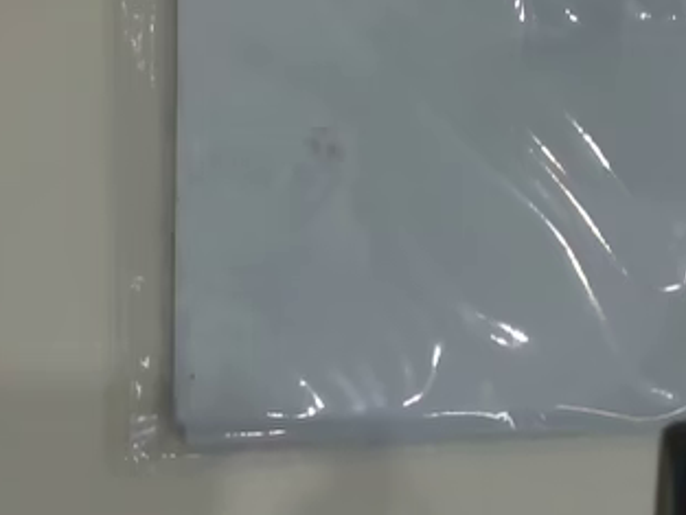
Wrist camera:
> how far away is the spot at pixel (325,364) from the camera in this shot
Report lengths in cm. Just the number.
37.4
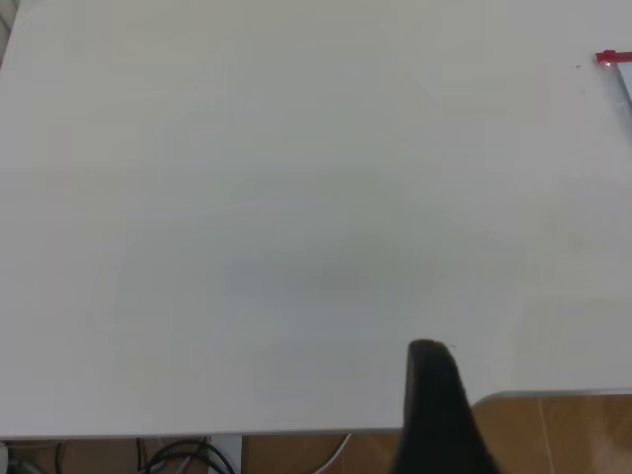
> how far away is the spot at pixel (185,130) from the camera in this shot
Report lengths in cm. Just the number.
55.9
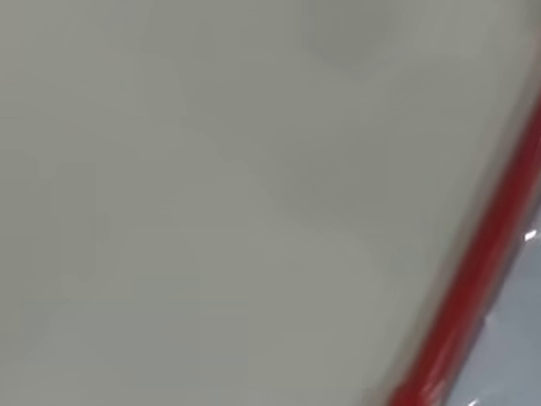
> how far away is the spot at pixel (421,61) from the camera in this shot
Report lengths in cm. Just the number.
34.2
